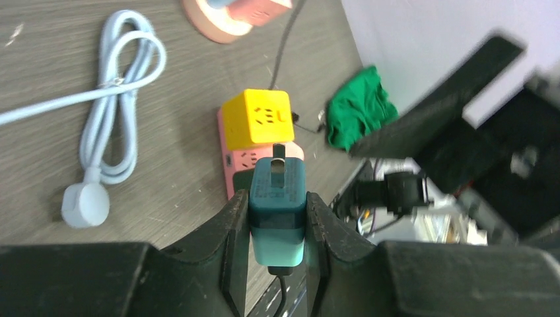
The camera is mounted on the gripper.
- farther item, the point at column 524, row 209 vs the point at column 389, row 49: the point at column 389, row 49
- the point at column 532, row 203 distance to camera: 17 cm
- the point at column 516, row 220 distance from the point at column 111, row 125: 32 cm
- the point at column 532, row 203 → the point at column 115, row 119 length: 34 cm
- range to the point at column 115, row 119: 28 cm
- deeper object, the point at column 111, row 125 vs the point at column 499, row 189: the point at column 111, row 125
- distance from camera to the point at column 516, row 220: 18 cm
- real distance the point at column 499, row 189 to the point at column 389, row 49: 63 cm
